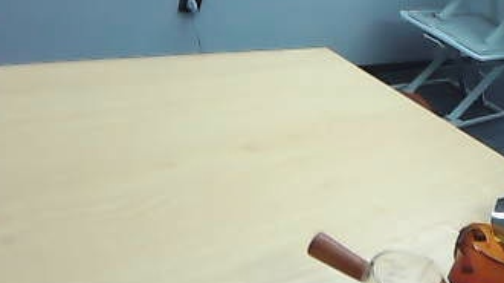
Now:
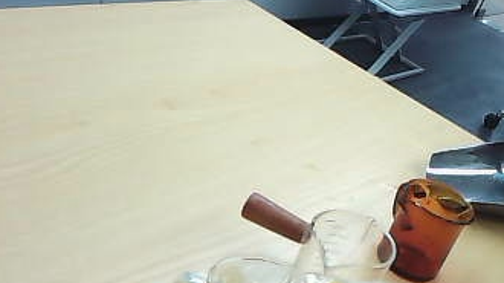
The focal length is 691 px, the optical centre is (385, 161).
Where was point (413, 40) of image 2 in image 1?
[496, 84]
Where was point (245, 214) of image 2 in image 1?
[310, 253]
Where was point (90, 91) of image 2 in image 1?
[181, 135]
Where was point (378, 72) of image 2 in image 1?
[460, 116]
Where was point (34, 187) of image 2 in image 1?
[127, 222]
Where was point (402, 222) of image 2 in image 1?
[462, 265]
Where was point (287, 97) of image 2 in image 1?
[361, 142]
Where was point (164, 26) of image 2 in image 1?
[250, 75]
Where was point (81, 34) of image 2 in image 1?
[176, 83]
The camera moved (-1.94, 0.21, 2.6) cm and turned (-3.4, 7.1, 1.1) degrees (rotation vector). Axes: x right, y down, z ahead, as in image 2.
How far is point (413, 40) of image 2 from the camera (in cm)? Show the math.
In image 1: (496, 84)
Lens distortion: small
With the camera's turn undone = (496, 84) rotated by (3.4, -7.1, -1.1) degrees = (408, 42)
Parallax in x = 408 − 413 = -5 px, too small to triangulate
Depth ≈ 385.6 cm
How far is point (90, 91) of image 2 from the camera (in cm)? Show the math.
In image 1: (181, 135)
Lens distortion: small
With the camera's turn undone = (181, 135) rotated by (3.4, -7.1, -1.1) degrees = (82, 97)
Parallax in x = 82 − 90 = -8 px, too small to triangulate
Depth ≈ 59.2 cm
